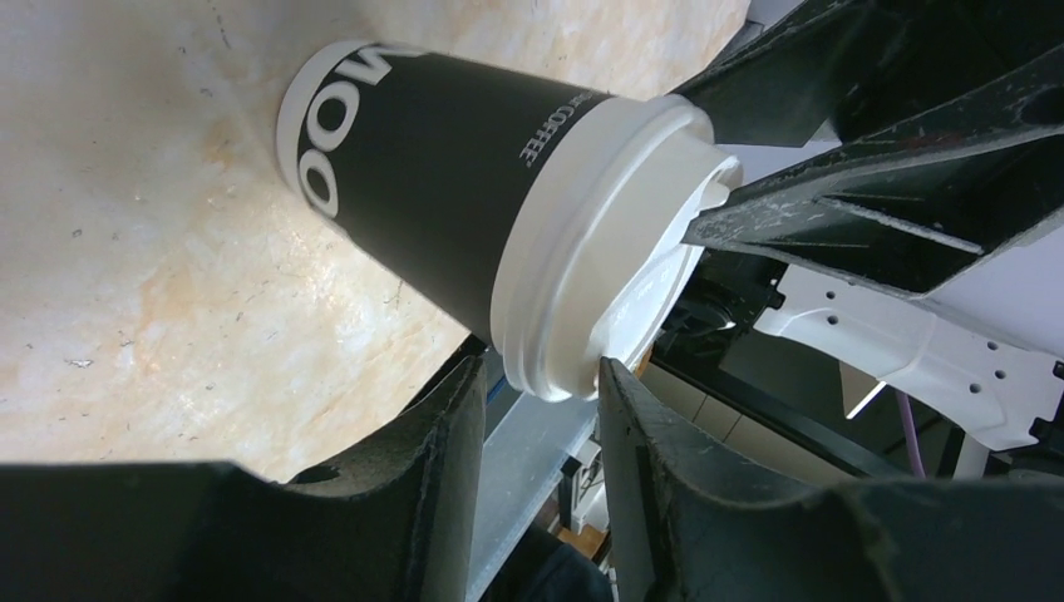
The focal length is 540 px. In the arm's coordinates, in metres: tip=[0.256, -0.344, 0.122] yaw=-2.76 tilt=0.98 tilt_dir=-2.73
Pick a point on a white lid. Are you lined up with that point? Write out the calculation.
White lid: pixel (596, 266)
Going straight down, the gripper lands at: (284, 228)
Error right in the picture ≈ 0.006 m
Error up in the picture ≈ 0.042 m (as if seen from straight overhead; perspective puts the point's pixel below the landing spot)
Picture right, in the arm's axes = (cos(yaw), sin(yaw)) = (cos(-2.76), sin(-2.76)) = (-0.928, -0.372)
Picture up, in the arm's axes = (-sin(yaw), cos(yaw)) = (0.372, -0.928)
Move = error right × picture right + error up × picture up = 0.006 × (-0.928, -0.372) + 0.042 × (0.372, -0.928) = (0.010, -0.041) m
Target = tip + move = (0.256, -0.344) + (0.010, -0.041) = (0.266, -0.385) m
Length of the move = √(0.010² + (-0.041)²) = 0.042 m
Lined up (within 0.02 m)? 0.042 ≥ 0.02, so no
